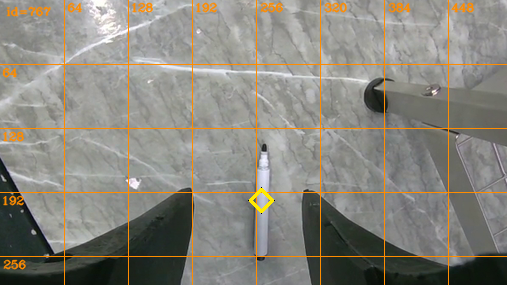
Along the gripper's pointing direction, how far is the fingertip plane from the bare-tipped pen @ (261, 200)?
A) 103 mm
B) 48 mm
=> B
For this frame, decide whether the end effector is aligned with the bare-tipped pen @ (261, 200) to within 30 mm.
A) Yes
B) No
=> B
